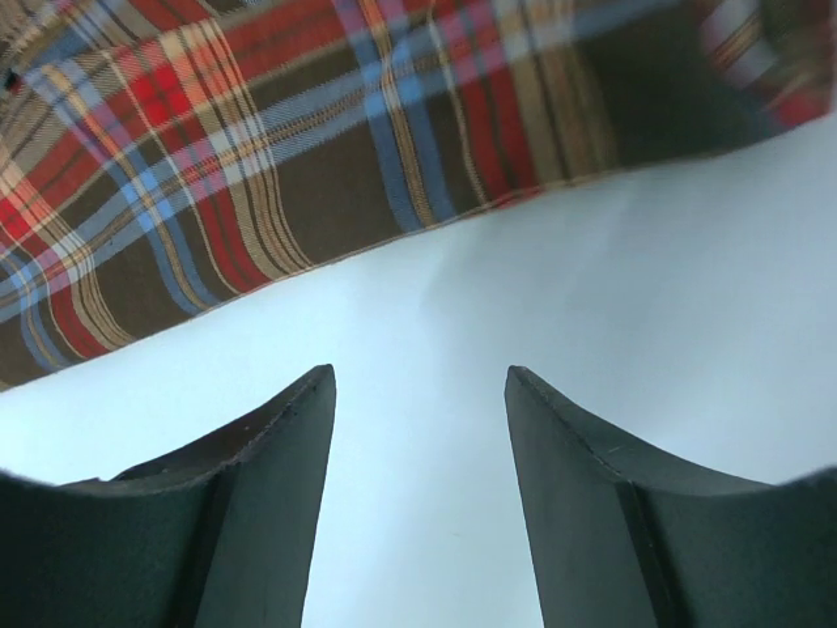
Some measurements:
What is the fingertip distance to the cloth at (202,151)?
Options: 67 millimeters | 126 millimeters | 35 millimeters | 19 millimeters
126 millimeters
